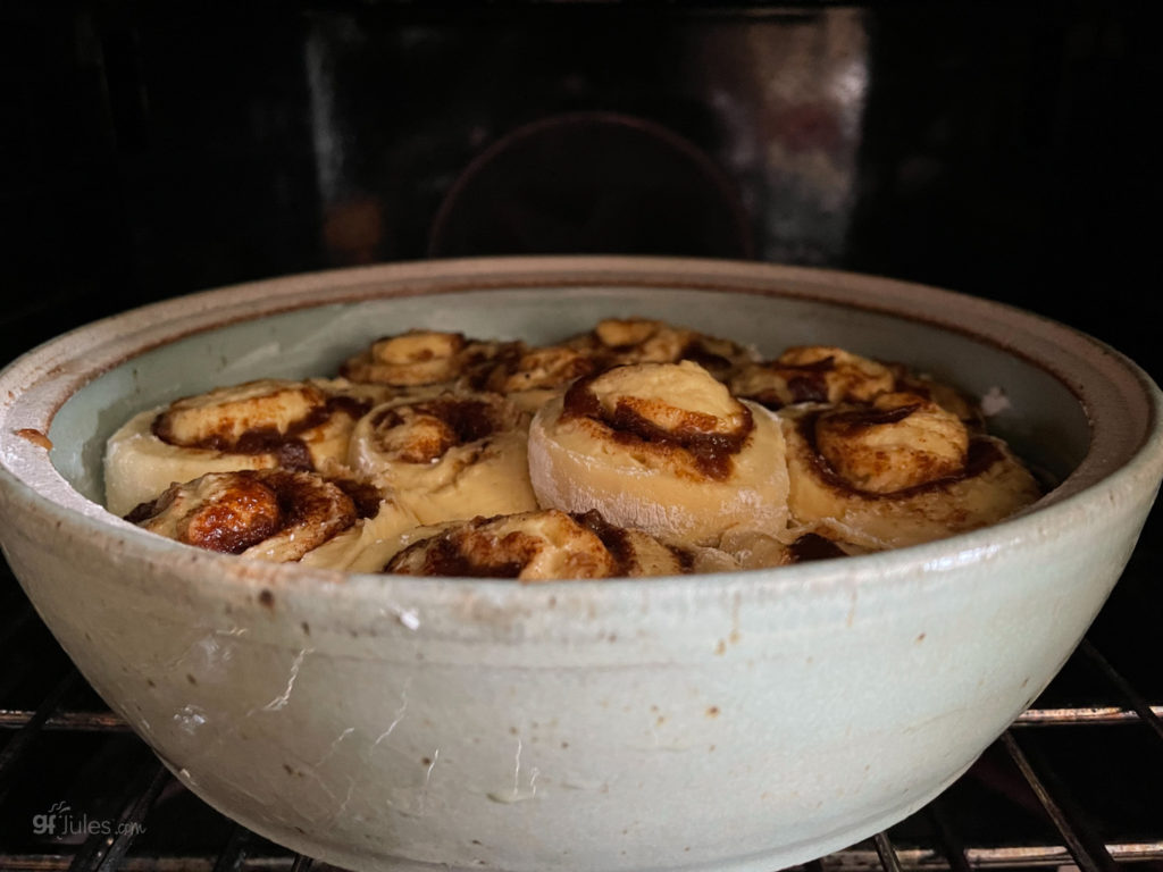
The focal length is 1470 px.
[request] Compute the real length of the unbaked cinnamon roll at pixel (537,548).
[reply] 6.0 centimeters
